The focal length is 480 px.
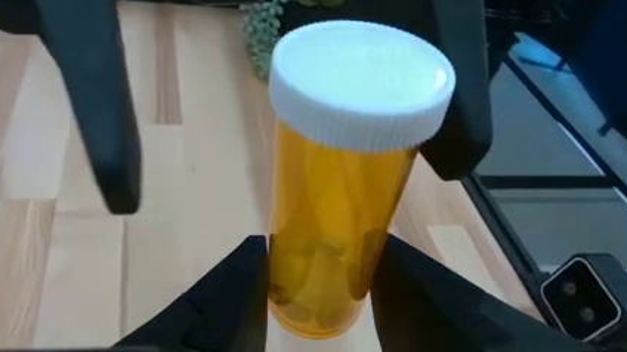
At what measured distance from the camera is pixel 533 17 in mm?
684

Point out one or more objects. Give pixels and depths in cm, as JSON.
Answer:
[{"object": "white screw cap", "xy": [363, 83], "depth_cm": 6.5}]

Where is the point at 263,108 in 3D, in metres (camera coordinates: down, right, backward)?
(-0.062, -0.046, -0.439)

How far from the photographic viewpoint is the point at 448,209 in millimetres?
398

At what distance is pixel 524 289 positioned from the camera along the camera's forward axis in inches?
14.05

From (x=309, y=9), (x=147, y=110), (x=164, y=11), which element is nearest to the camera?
(x=147, y=110)

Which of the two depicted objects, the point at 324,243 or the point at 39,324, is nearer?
the point at 324,243

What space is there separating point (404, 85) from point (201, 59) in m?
0.437

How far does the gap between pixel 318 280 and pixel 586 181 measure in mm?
2221

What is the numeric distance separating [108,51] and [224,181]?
0.299m

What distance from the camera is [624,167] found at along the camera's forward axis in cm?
215.4

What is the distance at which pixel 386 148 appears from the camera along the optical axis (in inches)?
2.57

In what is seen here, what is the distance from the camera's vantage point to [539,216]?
1.793 meters

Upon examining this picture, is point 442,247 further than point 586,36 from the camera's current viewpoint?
No

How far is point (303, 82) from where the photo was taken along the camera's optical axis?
0.064m

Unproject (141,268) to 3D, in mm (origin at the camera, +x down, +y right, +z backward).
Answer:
(58, -109, -293)

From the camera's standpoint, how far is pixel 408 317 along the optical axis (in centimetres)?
8.1

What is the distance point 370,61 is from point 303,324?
5.6cm
